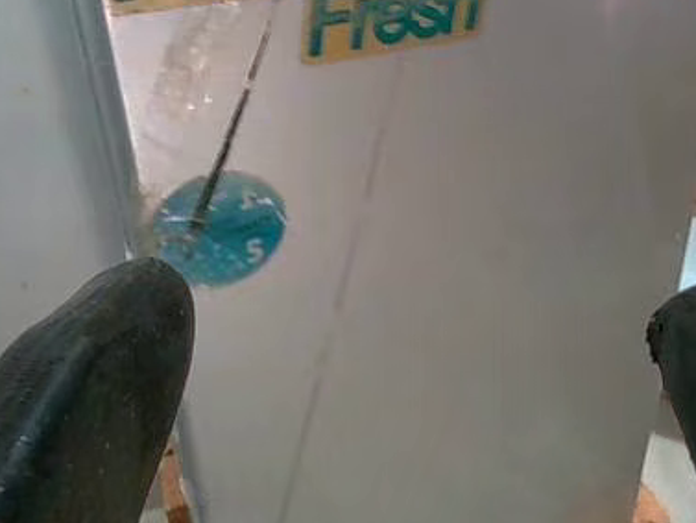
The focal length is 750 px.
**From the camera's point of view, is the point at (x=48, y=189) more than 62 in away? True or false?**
false

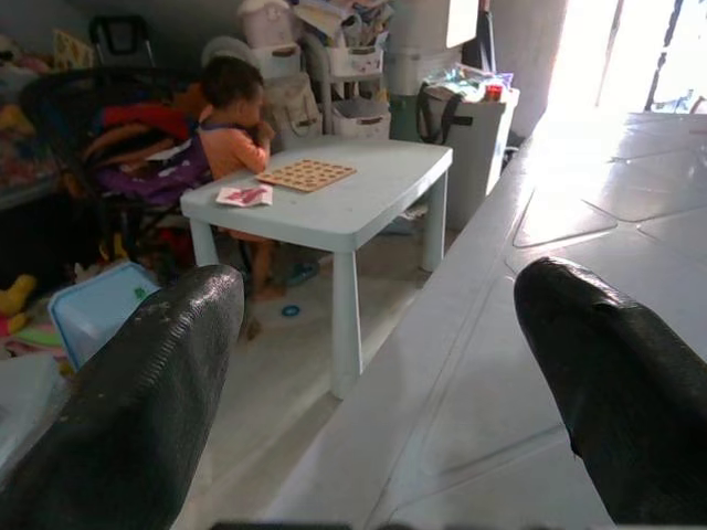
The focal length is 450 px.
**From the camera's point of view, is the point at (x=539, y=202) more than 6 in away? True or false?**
true

